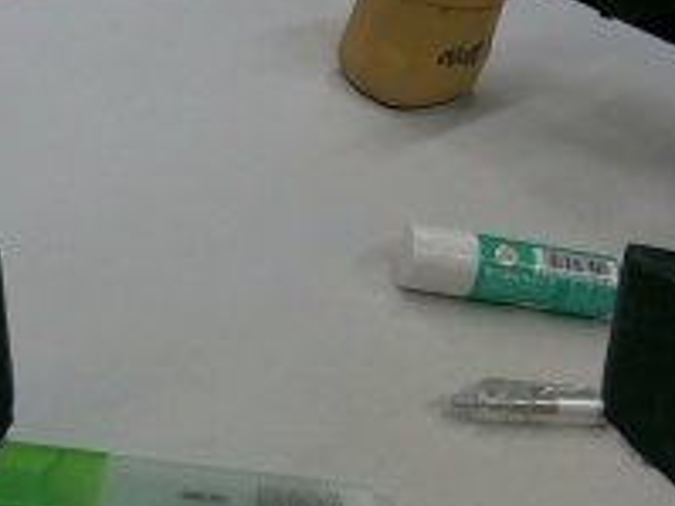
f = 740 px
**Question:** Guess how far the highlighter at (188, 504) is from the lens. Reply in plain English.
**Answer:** From the lens, the highlighter at (188, 504) is about 19.3cm away.

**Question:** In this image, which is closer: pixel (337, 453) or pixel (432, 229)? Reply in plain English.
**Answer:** Of pixel (337, 453) and pixel (432, 229), the lower depth value goes to pixel (337, 453).

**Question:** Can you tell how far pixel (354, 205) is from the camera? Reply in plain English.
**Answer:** From the look of it, pixel (354, 205) is 33.6cm from the camera.

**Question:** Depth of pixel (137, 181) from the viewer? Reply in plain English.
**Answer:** Relative to the camera, pixel (137, 181) sits at a depth of 31.4cm.

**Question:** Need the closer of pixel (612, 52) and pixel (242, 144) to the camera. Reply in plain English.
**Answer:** Of the two, pixel (612, 52) and pixel (242, 144), the one nearest the camera is pixel (242, 144).

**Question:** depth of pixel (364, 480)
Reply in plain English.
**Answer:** The camera sees pixel (364, 480) at a depth of 22.9cm.

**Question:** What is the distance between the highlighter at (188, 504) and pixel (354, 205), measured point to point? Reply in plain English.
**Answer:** The segment joining the highlighter at (188, 504) and pixel (354, 205) has a length of 17.4cm.

